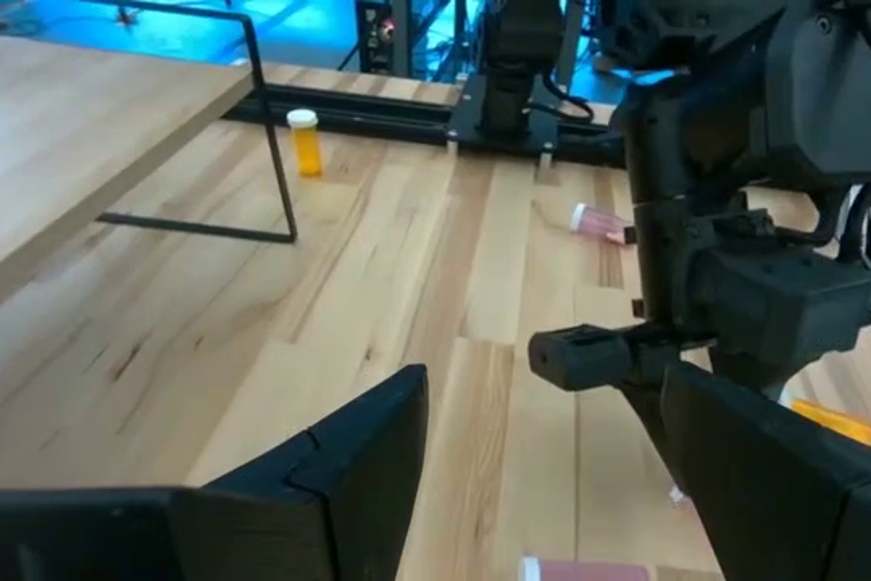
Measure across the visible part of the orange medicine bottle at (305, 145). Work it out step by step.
Real size ≈ 6.4 cm
Opposite edges: (301, 108), (308, 174)
Size in the image = √((308 − 301)² + (174 − 108)²) = 66 px
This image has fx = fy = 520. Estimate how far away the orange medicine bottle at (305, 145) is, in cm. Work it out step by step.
Distance from the camera = focal length × real size / size in the image = 520 × 6.4 / 66 = 50.4 cm
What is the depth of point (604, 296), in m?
0.438
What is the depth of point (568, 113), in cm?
65.3
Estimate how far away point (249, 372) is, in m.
0.349
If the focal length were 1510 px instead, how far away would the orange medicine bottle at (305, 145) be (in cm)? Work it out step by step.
Distance from the camera = focal length × real size / size in the image = 1510 × 6.4 / 66 = 146.4 cm
